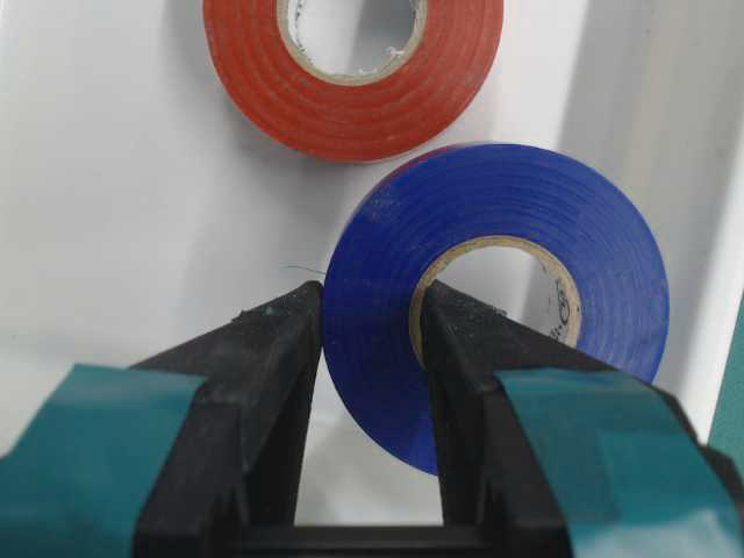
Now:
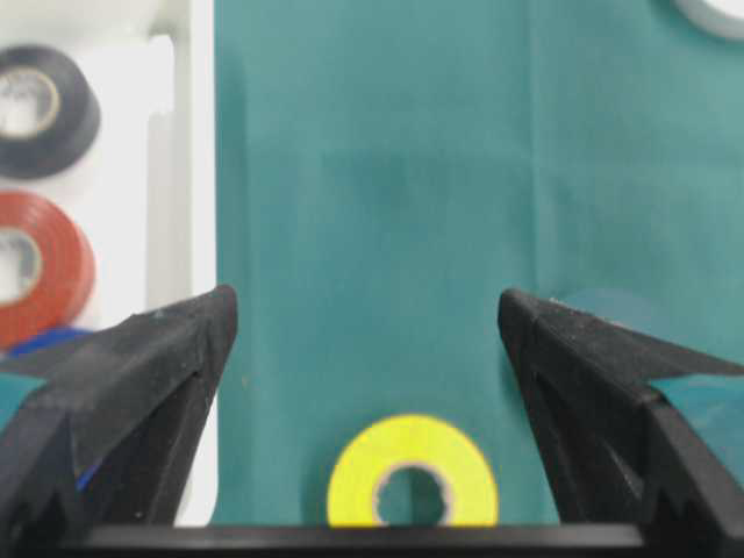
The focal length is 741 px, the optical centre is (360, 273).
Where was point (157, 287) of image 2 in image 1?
[592, 106]
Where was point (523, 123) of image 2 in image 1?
out of view
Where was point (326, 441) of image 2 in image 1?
out of view
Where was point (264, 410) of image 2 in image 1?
hidden
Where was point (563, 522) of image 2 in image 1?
on the gripper
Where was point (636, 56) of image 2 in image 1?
out of view
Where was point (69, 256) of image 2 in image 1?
[479, 19]
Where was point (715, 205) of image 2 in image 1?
out of view
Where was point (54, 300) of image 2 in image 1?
[437, 99]
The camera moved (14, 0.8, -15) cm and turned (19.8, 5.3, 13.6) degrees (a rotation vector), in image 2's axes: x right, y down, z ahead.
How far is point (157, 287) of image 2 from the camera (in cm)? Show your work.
Match in image 1: (592, 106)
Lens distortion: small
With the camera's turn undone = (592, 106) rotated by (-19.8, -5.3, -13.6) degrees = (500, 324)
Disparity in x = 500 - 157 = 343 px
Pixels from centre = 500 - 360 = 140 px
Depth = (focal length · move right - pixels from centre · move ahead) / disparity = (741 · 14 - 140 · (-15)) / 343 = (10374 - (-2100)) / 343 = 12474 / 343 = 36.4 cm
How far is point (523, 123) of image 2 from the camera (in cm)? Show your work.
Match in image 1: out of view, so can't triangulate
Depth by eye ≈ 39.1 cm
